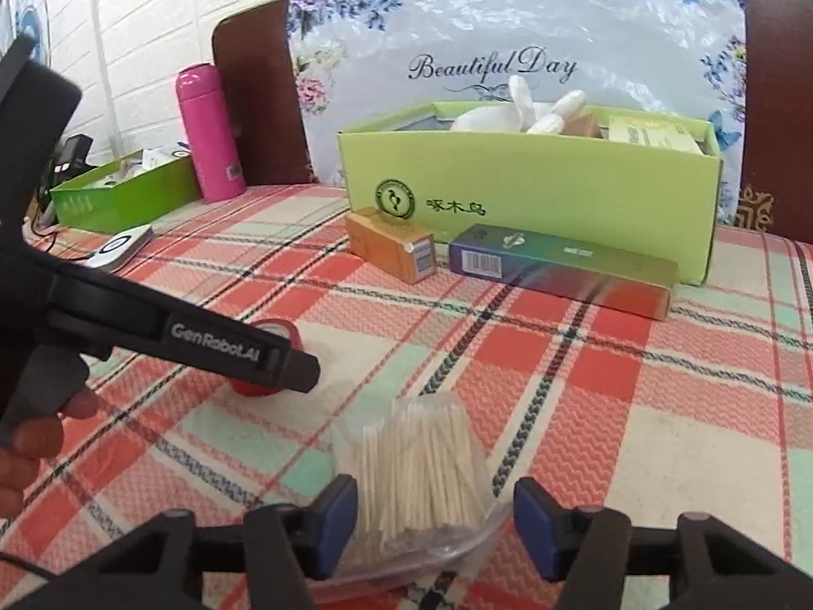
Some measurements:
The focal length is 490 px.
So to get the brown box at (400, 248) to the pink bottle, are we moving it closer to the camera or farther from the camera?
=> Farther.
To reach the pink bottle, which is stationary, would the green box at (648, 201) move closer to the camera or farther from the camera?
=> Farther.
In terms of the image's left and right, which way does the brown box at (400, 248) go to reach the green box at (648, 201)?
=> Right.
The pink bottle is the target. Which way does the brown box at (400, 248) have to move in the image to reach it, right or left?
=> Left.
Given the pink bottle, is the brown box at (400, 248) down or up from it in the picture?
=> Down.
